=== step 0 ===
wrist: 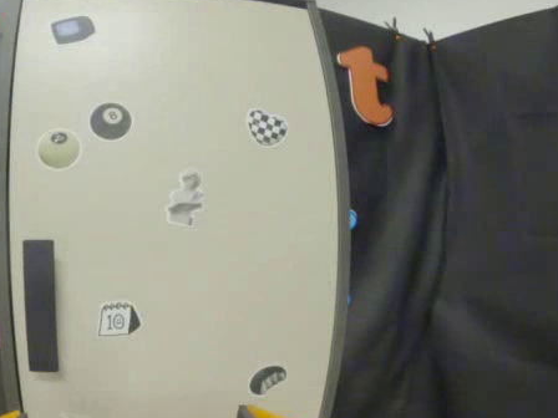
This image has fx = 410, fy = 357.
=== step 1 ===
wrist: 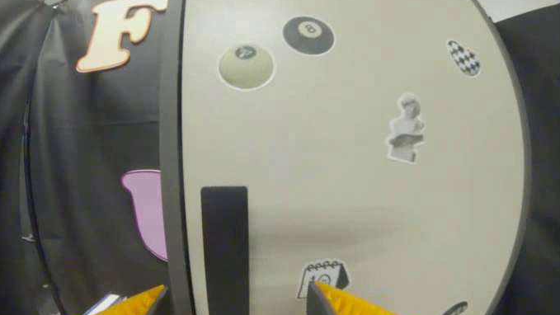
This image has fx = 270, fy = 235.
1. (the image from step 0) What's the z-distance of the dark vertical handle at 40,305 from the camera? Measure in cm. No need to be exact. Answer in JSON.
{"result_cm": 32}
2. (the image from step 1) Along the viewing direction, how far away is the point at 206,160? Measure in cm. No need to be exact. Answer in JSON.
{"result_cm": 19}
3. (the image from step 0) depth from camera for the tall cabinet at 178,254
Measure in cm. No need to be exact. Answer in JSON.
{"result_cm": 39}
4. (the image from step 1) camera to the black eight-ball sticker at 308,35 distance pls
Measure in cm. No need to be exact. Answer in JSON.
{"result_cm": 20}
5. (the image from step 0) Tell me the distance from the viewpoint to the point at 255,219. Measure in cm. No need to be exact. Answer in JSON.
{"result_cm": 42}
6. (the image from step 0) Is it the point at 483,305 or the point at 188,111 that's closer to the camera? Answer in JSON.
{"result": "point at 188,111"}
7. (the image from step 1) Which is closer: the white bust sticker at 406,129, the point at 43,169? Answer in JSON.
{"result": "white bust sticker at 406,129"}
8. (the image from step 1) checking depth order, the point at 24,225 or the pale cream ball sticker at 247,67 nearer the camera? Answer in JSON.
{"result": "pale cream ball sticker at 247,67"}
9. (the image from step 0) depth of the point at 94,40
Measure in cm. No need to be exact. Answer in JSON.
{"result_cm": 37}
